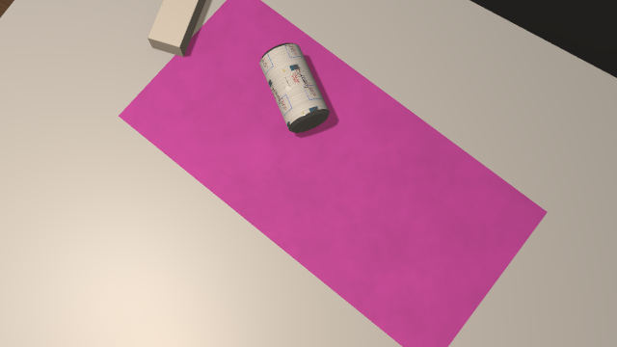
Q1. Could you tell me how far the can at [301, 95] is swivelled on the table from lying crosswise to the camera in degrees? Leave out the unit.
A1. 67

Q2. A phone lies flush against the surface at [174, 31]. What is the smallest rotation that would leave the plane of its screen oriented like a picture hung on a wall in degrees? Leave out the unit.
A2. 90

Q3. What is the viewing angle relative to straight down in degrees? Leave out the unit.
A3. 15

